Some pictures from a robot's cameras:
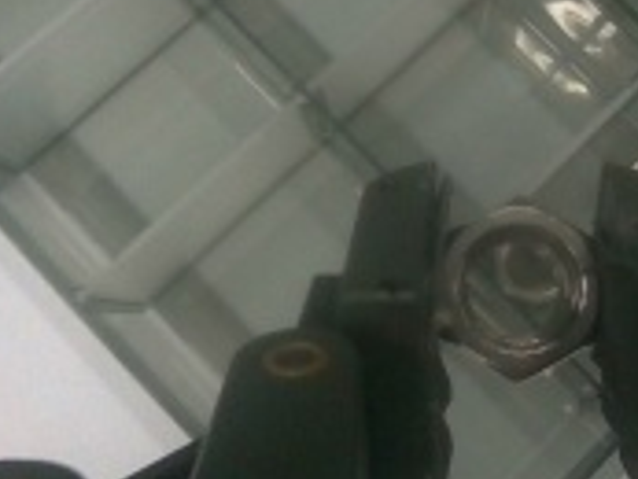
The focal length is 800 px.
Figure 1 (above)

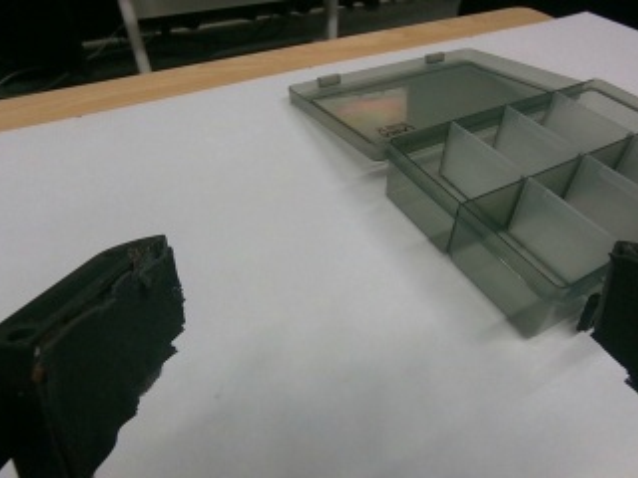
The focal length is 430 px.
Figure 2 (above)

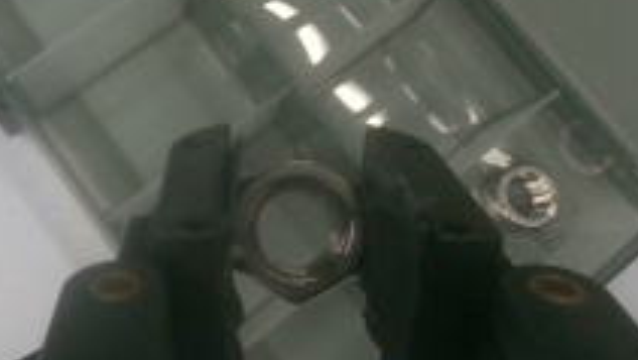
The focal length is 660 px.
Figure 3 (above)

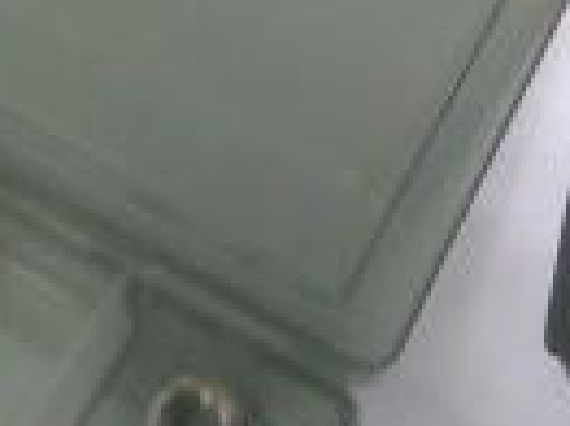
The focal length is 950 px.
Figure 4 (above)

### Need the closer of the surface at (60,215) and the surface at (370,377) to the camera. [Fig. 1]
The surface at (370,377) is nearer.

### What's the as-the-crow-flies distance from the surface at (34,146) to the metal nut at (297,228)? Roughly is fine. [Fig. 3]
It's about 6 inches.

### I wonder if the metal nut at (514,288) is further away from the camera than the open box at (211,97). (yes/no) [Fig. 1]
no

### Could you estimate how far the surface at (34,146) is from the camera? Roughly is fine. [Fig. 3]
Around 8 inches.

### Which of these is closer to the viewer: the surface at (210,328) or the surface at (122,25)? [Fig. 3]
The surface at (210,328) sits closer.

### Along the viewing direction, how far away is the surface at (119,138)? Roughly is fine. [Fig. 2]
Approximately 13 inches.

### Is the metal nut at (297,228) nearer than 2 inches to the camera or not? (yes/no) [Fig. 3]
no

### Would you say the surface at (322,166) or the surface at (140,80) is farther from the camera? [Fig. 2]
The surface at (140,80), it's more distant.

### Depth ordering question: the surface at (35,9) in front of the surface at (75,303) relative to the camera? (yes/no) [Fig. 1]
no

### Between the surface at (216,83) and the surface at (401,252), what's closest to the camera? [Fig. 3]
It looks like the surface at (401,252) is nearer.

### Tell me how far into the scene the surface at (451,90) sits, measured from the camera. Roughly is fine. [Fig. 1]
Somewhere near 8 inches.

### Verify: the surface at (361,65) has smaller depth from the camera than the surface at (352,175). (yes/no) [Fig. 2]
no

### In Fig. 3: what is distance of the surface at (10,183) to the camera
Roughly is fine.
That's 8 inches.

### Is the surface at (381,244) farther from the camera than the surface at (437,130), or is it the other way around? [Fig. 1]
Looks like the surface at (437,130).

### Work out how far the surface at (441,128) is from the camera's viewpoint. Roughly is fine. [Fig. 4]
Roughly 9 inches.

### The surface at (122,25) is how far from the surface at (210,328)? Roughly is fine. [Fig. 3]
Close to 5 inches.

